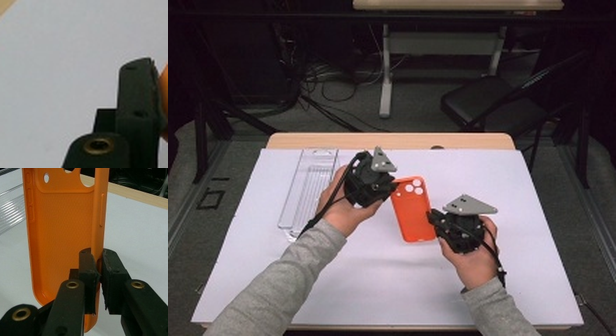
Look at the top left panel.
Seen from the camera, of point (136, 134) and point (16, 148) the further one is point (16, 148).
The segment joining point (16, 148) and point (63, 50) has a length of 9.9 cm.
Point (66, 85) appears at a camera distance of 33.2 cm.
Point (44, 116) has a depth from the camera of 32.4 cm.
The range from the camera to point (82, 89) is 32.5 cm.
